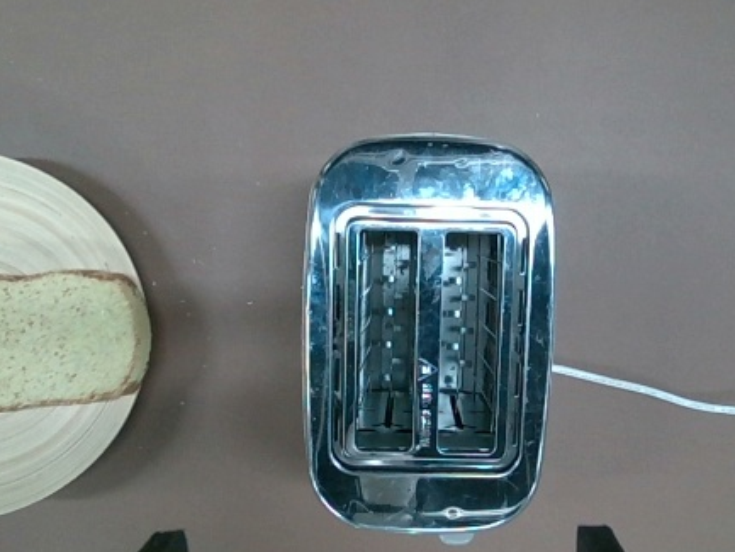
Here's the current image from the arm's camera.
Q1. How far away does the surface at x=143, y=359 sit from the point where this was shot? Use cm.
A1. I'd estimate 57.7 cm.

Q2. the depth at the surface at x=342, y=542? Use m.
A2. Estimated at 0.602 m.

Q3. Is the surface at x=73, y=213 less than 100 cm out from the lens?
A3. Yes

